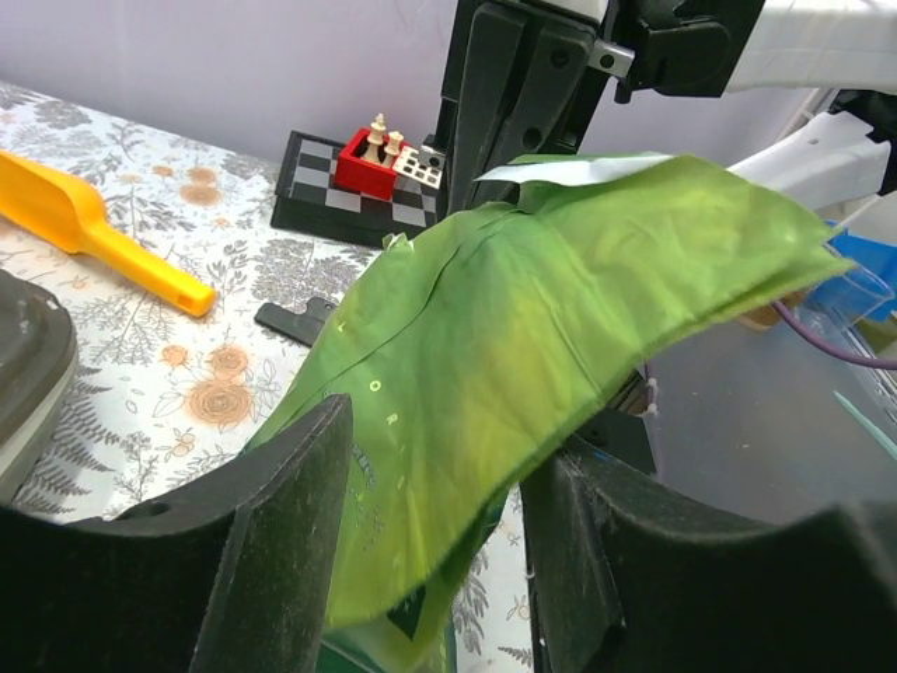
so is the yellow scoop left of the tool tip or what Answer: yes
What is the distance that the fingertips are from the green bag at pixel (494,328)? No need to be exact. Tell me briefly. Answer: 3 cm away.
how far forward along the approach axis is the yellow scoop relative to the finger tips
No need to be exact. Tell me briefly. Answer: Something like 28 cm.
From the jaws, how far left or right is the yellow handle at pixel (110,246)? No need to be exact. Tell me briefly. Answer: Close to 26 cm to the left.
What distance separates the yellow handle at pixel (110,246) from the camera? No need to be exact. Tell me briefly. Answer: Depth: 43 cm.
